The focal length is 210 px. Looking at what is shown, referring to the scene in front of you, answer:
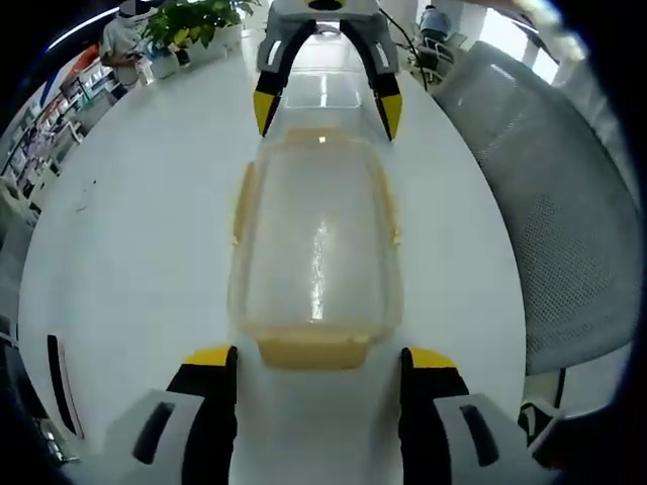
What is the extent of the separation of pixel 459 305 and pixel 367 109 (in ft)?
0.807

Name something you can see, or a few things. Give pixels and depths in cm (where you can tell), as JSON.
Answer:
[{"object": "white table", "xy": [142, 232], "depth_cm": 15.6}, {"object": "clear plastic food container", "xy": [319, 243]}, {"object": "grey mesh chair", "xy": [545, 202]}]

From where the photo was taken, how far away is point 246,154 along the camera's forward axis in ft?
0.627

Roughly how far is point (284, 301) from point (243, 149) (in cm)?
16.2

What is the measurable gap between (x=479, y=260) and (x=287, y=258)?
15.7 cm

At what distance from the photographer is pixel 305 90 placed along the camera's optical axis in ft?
0.831

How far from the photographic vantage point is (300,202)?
16.4cm

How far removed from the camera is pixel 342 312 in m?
0.130

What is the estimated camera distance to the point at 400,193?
0.169 metres

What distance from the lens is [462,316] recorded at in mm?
126

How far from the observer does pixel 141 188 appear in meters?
0.182

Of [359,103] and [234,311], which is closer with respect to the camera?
[234,311]

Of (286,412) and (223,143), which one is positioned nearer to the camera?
(286,412)

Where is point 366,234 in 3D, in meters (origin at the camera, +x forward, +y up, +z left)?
(0.152, 0.011, -0.033)

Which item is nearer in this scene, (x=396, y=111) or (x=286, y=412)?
(x=286, y=412)

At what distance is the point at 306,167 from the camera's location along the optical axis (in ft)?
0.590

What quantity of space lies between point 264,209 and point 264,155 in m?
0.067

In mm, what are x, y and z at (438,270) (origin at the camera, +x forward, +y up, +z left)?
(141, -15, -88)
